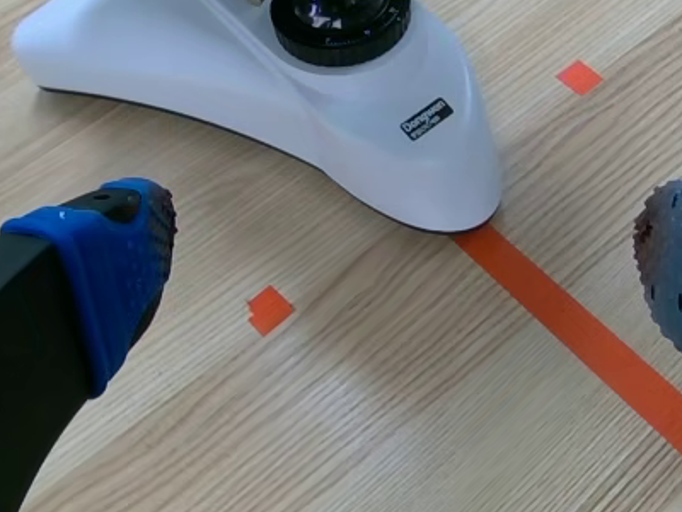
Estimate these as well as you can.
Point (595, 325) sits 30 centimetres from the camera.
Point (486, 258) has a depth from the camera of 32 centimetres.
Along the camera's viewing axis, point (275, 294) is 33 centimetres out.
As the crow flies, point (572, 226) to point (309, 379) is 15 centimetres.
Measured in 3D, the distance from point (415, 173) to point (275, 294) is 9 centimetres.
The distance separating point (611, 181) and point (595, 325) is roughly 8 centimetres.
